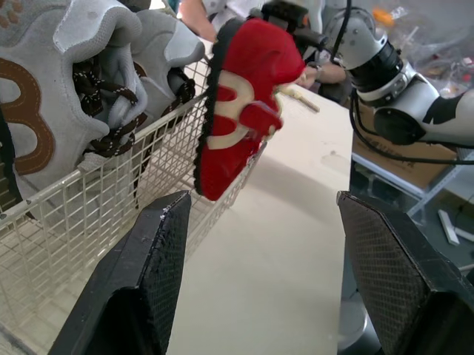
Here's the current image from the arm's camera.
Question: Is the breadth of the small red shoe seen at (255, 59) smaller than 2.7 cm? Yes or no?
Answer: no

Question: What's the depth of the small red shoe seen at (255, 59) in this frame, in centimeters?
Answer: Estimated at 19.0 cm.

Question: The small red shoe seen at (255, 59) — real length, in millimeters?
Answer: About 137 mm.

